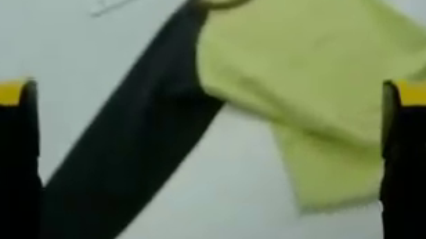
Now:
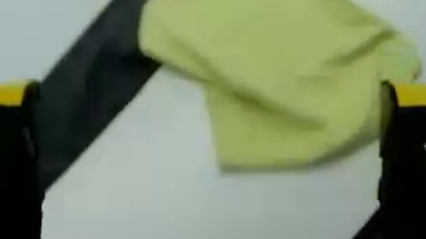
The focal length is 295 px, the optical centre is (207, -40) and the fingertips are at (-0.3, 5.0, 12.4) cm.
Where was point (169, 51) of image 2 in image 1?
[231, 87]
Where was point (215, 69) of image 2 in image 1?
[282, 104]
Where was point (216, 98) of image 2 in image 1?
[289, 137]
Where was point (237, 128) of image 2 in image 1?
[314, 167]
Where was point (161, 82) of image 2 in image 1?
[226, 122]
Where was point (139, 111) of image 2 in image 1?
[206, 154]
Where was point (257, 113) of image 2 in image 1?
[332, 149]
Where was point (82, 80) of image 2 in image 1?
[139, 122]
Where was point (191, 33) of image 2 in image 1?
[252, 65]
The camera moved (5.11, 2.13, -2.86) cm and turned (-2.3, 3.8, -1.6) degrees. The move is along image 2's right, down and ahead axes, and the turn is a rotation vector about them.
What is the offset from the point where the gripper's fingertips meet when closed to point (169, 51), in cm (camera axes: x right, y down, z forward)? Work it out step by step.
In image 1: (231, 87)
Lens distortion: too large to triangulate
Estimated depth: about 34.3 cm
Right of the camera: about -4.6 cm
Down from the camera: about 11.1 cm
From the fingertips = (right, down, depth) - fingertips = (-4.6, 11.1, 34.3) - (-0.3, 5.0, 12.4) = (-4.3, 6.1, 21.9) cm
Between the fingers? no
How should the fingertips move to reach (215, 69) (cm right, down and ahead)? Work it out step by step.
In image 1: (282, 104)
Lens distortion: too large to triangulate
Estimated depth: about 31.6 cm
Right of the camera: about 0.8 cm
Down from the camera: about 12.4 cm
From the fingertips = (right, down, depth) - fingertips = (0.8, 12.4, 31.6) - (-0.3, 5.0, 12.4) = (1.1, 7.4, 19.2) cm
Between the fingers? no
